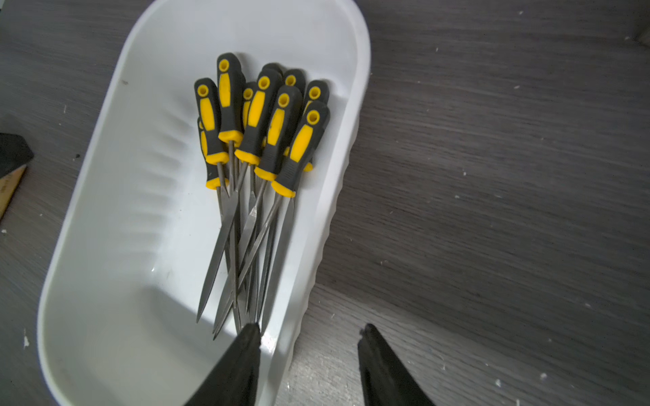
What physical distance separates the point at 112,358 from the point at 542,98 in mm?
338

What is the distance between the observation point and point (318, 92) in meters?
0.155

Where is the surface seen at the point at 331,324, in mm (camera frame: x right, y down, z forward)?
(13, 77, 156)

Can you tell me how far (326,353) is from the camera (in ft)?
0.507

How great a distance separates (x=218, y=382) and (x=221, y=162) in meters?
0.134

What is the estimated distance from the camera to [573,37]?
13.5 centimetres

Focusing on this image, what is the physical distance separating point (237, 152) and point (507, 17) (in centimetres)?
19.6

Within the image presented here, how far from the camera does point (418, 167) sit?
5.97 inches

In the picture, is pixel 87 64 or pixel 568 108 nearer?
pixel 568 108

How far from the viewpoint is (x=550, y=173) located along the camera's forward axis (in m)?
0.130

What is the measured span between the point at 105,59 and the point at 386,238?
1.172ft

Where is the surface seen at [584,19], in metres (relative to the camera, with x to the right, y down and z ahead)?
(0.160, -0.102, 0.135)

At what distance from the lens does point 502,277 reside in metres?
0.131

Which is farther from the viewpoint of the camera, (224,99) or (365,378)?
(224,99)

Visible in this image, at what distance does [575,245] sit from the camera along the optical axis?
0.404ft

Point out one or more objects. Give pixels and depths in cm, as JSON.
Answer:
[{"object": "file tools", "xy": [266, 130], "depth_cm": 15.9}]

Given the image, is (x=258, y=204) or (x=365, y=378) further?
(x=258, y=204)

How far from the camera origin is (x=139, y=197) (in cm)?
18.4
